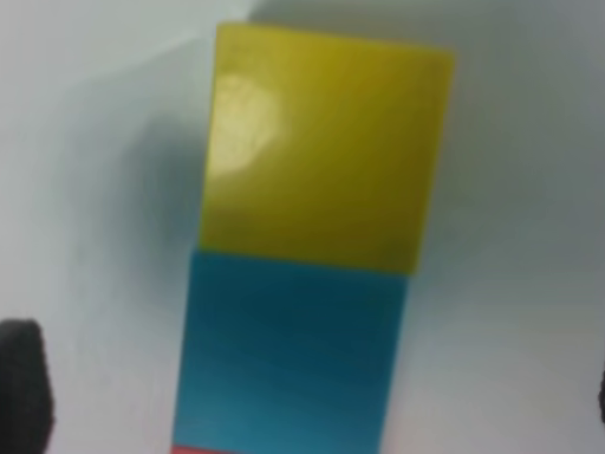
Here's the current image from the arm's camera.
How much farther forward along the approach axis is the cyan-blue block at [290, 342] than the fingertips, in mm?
7
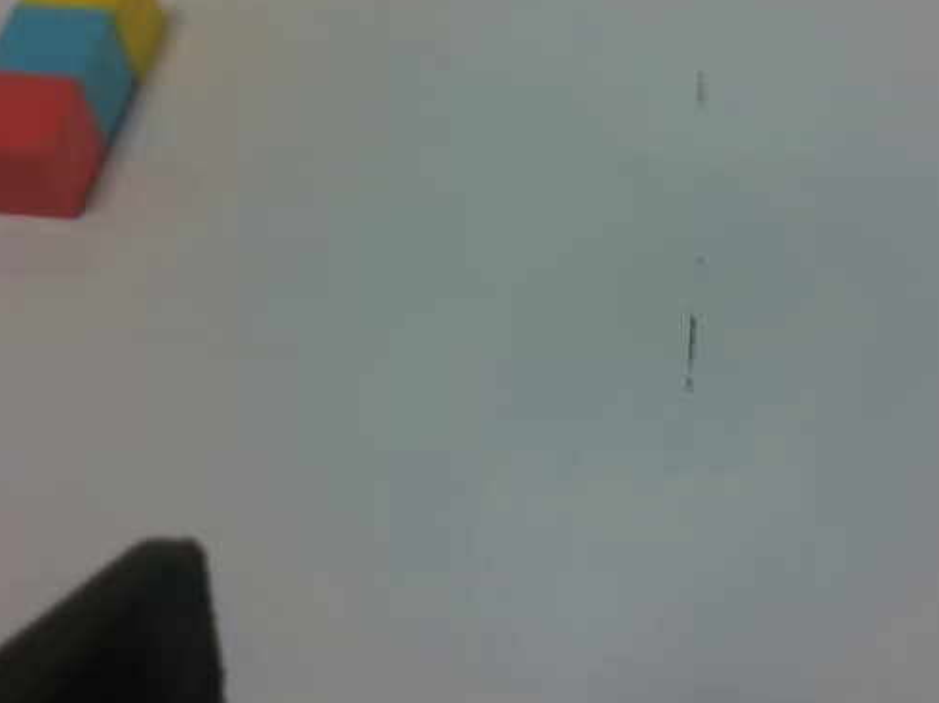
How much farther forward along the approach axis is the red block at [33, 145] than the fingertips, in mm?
329
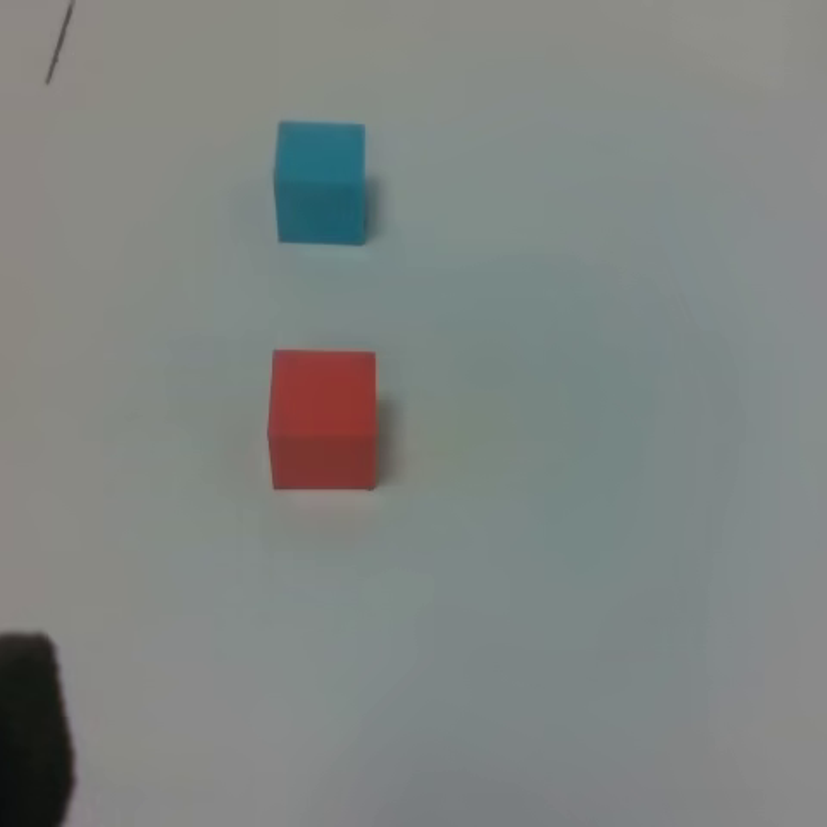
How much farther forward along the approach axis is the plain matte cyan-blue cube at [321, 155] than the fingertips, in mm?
386
